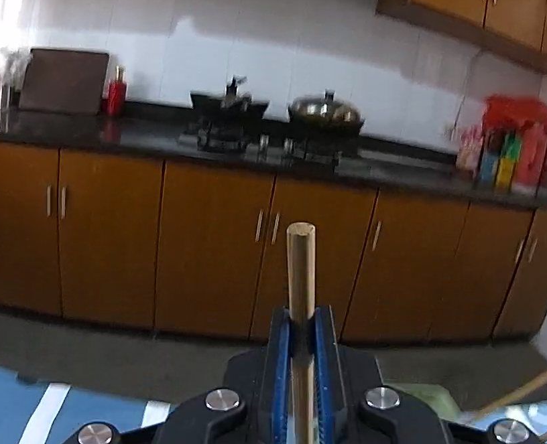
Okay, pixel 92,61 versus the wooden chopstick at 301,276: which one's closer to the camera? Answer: The wooden chopstick at 301,276 is closest.
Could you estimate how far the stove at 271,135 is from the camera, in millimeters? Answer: That's 1645 mm.
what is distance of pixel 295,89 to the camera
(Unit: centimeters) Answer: About 182.8 cm.
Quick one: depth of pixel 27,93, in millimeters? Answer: Close to 1589 mm.
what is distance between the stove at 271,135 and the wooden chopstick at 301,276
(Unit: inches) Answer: ~62.1 in
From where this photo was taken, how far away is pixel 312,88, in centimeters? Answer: The depth is 183.8 cm.
